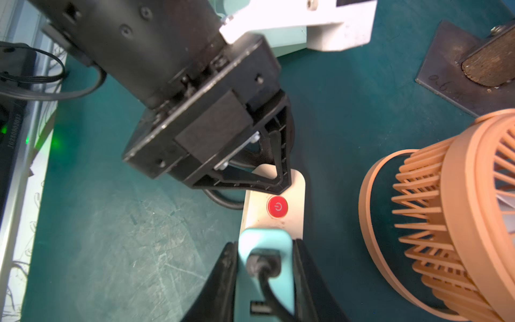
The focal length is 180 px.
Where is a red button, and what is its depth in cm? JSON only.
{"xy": [278, 207], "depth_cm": 14.4}
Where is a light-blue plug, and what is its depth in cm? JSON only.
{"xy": [283, 278], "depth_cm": 7.2}
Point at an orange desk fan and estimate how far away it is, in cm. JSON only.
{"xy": [446, 223], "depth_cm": 11.7}
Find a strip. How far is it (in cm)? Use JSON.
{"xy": [295, 212], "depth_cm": 14.4}
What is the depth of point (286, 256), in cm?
7.8
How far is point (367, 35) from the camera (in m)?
0.102
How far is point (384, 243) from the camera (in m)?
0.173
